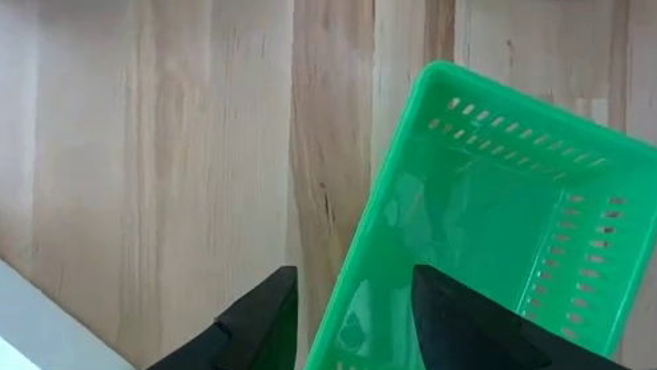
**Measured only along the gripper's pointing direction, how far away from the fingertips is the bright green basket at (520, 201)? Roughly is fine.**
approximately 12 cm

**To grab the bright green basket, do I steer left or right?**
right

